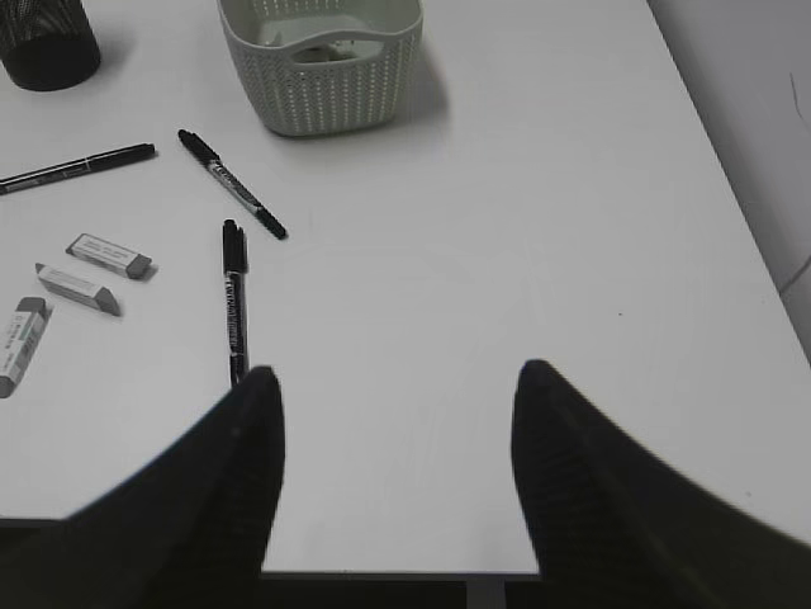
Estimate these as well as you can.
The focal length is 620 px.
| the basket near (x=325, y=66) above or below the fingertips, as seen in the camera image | above |
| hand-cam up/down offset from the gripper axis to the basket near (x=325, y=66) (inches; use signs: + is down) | -1 |
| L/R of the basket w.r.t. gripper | left |
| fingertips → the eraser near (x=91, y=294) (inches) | 13 |
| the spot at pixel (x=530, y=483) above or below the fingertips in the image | below |
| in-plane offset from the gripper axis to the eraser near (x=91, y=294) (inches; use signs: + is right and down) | (-8, 4) |
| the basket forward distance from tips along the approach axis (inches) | 15 |
